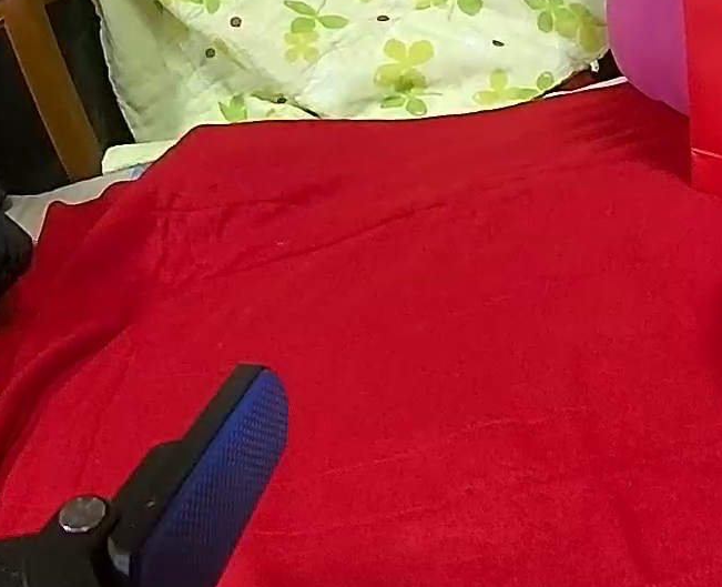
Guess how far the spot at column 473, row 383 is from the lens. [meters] 0.500m.
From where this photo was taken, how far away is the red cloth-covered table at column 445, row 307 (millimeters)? 584mm.
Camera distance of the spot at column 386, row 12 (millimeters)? 1035mm.
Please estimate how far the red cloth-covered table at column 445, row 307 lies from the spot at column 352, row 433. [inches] 5.7in.
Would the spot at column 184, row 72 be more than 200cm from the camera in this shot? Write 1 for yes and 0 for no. 0
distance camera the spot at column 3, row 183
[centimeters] 115.4cm.
